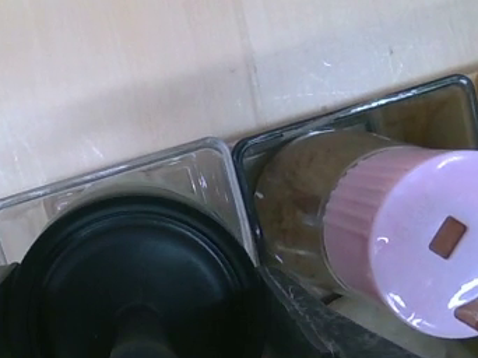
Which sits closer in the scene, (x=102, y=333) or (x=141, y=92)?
(x=102, y=333)

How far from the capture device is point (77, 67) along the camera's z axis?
0.740ft

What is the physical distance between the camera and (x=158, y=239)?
0.397 ft

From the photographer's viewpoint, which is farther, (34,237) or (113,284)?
(34,237)

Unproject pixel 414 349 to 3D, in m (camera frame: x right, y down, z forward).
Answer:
(0.079, 0.078, 0.256)

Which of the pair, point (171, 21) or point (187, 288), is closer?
point (187, 288)

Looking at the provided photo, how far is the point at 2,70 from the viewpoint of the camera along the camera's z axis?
22.1 cm

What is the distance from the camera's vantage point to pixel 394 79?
248 millimetres

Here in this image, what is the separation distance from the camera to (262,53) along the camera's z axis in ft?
0.782

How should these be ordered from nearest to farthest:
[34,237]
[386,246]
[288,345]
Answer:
[288,345]
[386,246]
[34,237]

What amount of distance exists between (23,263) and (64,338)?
0.062 ft

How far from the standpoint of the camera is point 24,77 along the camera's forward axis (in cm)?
22.2

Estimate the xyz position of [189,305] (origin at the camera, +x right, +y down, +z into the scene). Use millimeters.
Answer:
(-11, 29, 122)

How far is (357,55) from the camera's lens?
24.5 centimetres

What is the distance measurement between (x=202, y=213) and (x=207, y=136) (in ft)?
0.374

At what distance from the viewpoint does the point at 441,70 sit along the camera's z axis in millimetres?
252

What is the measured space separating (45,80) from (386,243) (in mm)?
156

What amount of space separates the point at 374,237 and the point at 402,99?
0.403 feet

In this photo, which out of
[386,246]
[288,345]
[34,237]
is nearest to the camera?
[288,345]

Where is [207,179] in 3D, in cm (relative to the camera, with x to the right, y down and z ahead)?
(-1.4, 0.0, 23.7)

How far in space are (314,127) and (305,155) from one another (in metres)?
0.047

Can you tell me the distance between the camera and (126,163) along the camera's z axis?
0.232m
